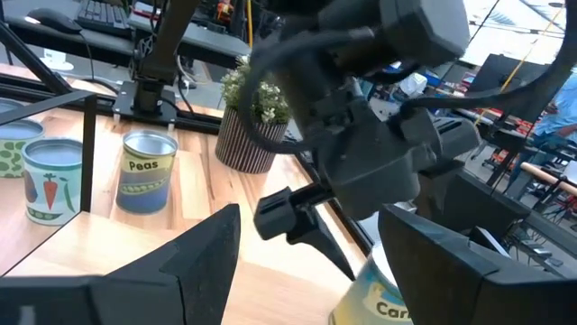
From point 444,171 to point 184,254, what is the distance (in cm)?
20.4

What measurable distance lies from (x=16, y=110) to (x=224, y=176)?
37.7 cm

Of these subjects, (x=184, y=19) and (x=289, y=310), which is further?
(x=184, y=19)

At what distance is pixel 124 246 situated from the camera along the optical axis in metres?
0.30

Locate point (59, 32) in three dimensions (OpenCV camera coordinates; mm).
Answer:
(-621, -362, 791)

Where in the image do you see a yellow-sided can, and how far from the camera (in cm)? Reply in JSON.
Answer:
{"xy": [374, 293], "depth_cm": 25.7}

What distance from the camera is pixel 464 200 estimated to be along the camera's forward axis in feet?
7.06

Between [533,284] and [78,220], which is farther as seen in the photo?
[78,220]

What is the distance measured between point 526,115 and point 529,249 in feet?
3.27

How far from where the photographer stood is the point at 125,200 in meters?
0.39

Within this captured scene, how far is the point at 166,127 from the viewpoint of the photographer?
65.0 centimetres

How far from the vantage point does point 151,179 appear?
0.38 meters

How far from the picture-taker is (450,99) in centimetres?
16.8

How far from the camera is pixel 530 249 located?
212.0cm

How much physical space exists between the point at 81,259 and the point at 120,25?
920mm

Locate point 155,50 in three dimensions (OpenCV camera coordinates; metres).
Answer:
(-0.242, -0.211, 0.537)

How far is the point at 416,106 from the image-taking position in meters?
0.18

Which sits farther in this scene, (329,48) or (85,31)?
(85,31)
